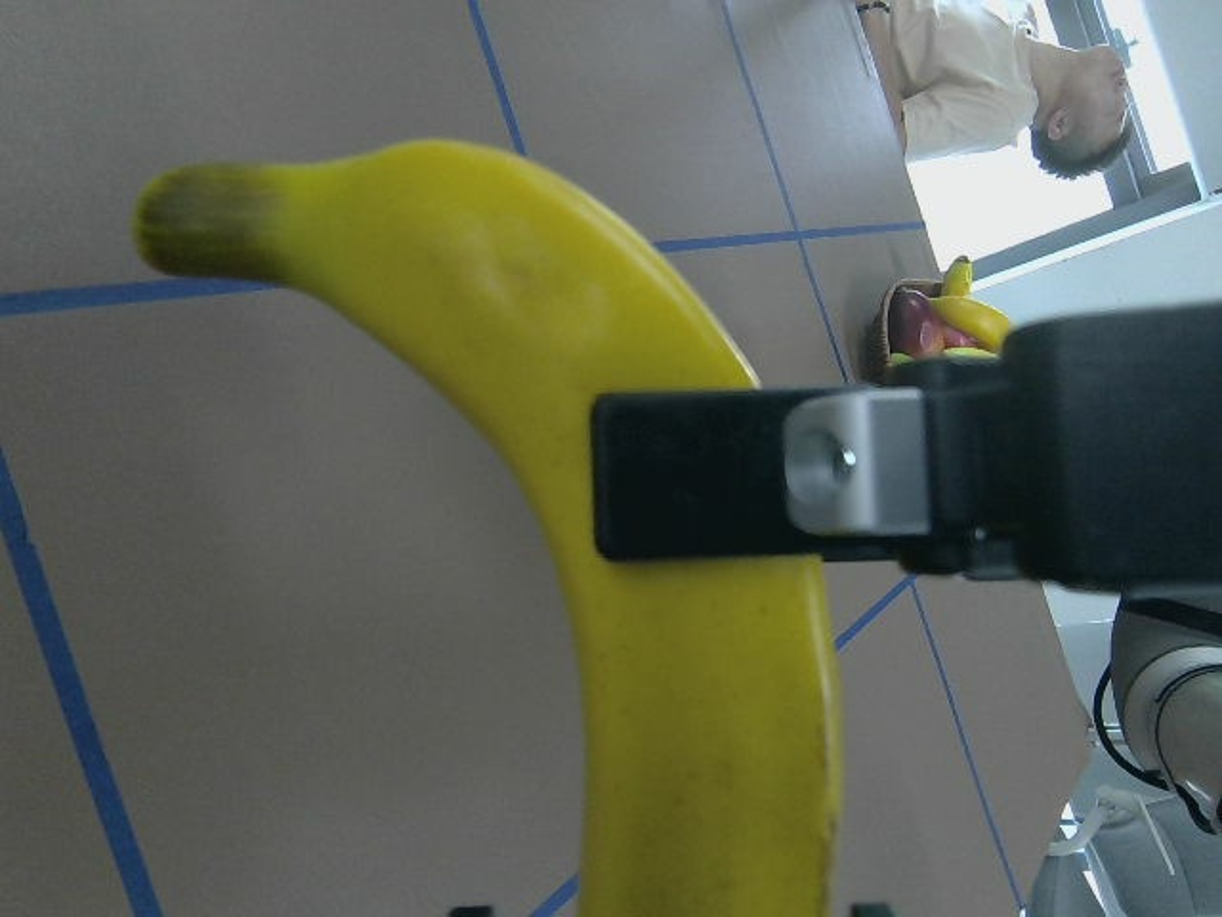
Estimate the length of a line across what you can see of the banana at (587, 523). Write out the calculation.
True size: about 12.4 cm
Edge pixels: (345, 159), (828, 884)
Apparent size = sqrt((828 - 345)^2 + (884 - 159)^2) = 871 px
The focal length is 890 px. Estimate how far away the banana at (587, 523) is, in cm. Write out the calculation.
Distance from the camera = focal length * true size / apparent size = 890 * 12.4 / 871 = 12.7 cm
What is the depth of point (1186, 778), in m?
0.509
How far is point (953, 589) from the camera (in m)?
1.061
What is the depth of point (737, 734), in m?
0.125
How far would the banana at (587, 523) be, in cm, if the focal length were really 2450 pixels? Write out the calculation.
Distance from the camera = focal length * true size / apparent size = 2450 * 12.4 / 871 = 34.9 cm
